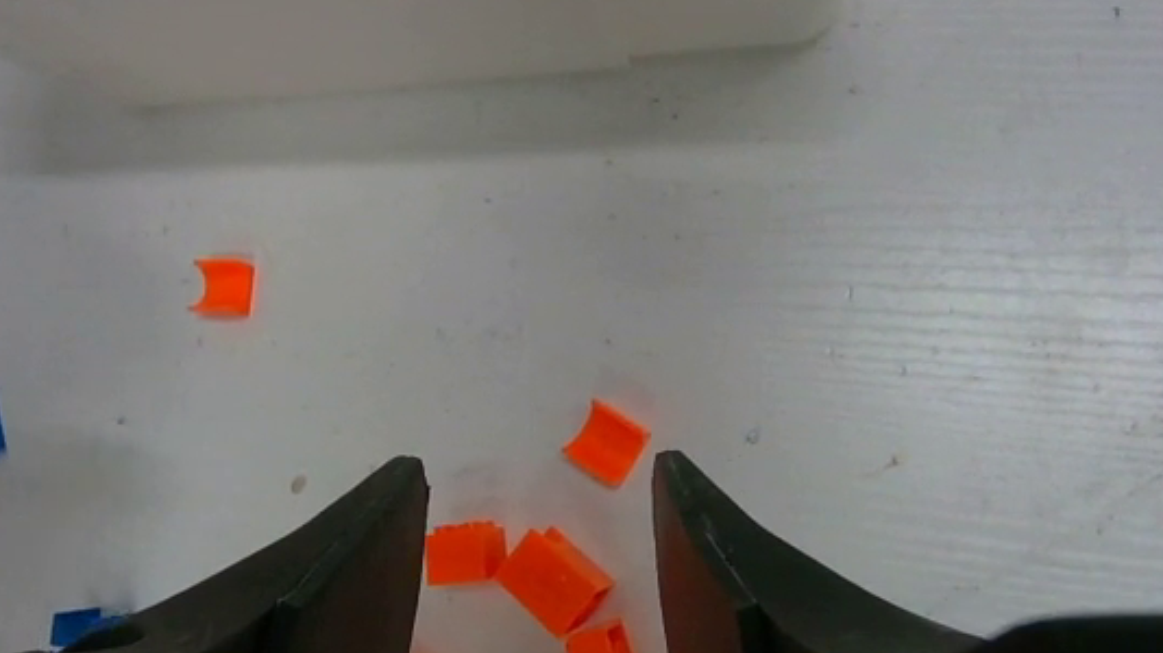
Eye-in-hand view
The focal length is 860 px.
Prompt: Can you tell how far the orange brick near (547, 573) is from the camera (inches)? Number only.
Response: 8.1

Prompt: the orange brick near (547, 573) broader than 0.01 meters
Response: yes

